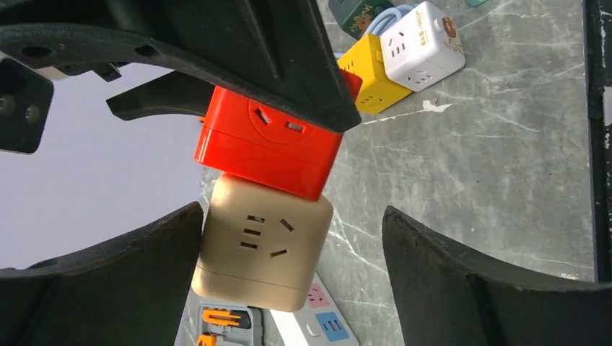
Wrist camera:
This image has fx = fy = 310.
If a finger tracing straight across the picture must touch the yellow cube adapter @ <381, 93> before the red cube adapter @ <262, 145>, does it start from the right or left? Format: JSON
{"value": "right"}

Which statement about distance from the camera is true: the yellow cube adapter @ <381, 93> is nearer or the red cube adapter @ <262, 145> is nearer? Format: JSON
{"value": "the red cube adapter is nearer"}

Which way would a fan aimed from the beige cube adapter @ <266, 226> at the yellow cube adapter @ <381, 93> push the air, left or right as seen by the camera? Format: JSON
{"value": "right"}

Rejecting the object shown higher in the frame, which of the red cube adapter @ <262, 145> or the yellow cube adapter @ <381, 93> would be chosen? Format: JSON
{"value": "the red cube adapter"}

